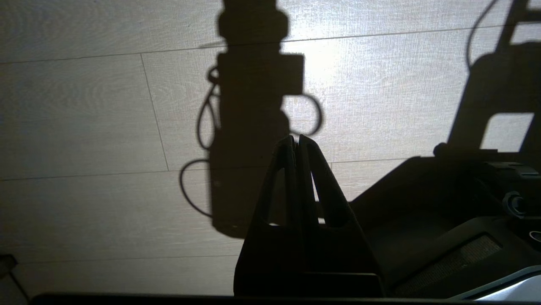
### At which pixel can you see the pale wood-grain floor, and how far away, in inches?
[85, 127], 18.2 inches

